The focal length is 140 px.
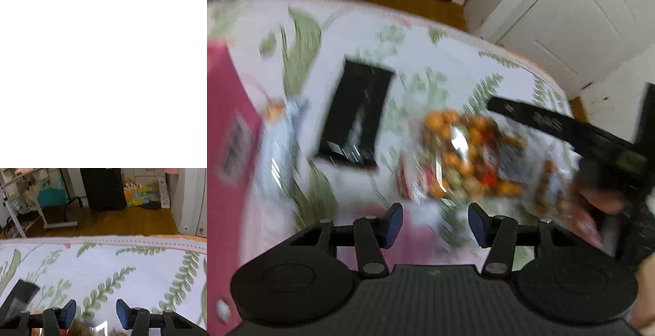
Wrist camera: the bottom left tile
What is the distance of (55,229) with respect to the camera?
1330 millimetres

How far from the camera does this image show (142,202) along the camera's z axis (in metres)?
1.423

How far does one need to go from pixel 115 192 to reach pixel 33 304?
131.3cm

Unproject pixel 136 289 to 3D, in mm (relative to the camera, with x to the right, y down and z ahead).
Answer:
(48, 53, 195)

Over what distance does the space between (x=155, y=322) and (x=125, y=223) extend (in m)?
1.191

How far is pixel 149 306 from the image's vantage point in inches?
6.65

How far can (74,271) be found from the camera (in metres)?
0.248

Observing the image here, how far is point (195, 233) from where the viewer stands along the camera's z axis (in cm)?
94.3

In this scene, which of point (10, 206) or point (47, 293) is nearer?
point (47, 293)

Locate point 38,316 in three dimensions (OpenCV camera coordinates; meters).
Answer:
(-0.044, 0.042, 0.079)

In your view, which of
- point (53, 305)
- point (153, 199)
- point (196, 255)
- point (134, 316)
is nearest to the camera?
point (134, 316)

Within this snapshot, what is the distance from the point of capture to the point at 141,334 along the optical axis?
5.9cm

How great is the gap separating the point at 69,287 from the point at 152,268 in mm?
140

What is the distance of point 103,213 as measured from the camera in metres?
1.423

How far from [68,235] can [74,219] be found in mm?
284

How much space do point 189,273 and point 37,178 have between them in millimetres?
1692

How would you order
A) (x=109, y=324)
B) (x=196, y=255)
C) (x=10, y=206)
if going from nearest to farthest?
(x=109, y=324) → (x=196, y=255) → (x=10, y=206)

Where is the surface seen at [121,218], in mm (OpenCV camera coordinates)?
(168, -321, 1297)

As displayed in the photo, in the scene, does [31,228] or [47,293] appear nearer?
[47,293]

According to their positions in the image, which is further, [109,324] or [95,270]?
[95,270]

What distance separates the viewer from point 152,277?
205 millimetres

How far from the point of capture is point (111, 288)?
20.4 cm

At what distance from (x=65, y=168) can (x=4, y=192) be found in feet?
2.649
